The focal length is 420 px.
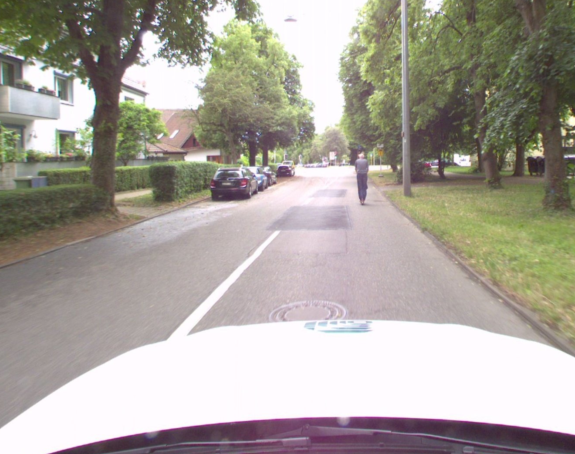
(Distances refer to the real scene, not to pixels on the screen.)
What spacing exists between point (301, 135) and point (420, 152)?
2276cm

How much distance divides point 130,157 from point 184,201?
52.4ft

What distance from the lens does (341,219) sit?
38.0 ft

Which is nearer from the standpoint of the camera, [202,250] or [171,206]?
[202,250]

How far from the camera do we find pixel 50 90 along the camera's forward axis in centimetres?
1929

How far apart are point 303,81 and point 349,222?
42.6m

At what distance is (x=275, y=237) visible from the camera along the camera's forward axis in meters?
9.06

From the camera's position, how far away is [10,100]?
673 inches

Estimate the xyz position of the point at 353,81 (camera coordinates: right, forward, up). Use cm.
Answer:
(527, 3178, 1136)

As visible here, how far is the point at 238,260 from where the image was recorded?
7.00 meters

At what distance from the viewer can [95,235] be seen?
10.3m

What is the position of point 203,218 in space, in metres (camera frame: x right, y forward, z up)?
(-2.35, 12.60, 0.29)

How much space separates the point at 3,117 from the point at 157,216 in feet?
32.8

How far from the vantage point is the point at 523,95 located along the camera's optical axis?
33.2 feet

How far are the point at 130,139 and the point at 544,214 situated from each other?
28465mm

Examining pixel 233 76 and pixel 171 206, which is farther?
pixel 233 76

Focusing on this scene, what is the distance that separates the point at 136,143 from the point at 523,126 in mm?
23862

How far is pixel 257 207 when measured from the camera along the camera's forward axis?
15.4 metres

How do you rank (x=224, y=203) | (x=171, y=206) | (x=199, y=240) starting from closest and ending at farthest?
1. (x=199, y=240)
2. (x=171, y=206)
3. (x=224, y=203)

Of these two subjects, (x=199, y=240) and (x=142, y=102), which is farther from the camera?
(x=142, y=102)

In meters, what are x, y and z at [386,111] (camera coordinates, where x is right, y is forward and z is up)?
(5.18, 20.90, 5.90)

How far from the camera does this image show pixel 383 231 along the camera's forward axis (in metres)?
9.39

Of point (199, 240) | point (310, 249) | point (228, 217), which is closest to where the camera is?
point (310, 249)
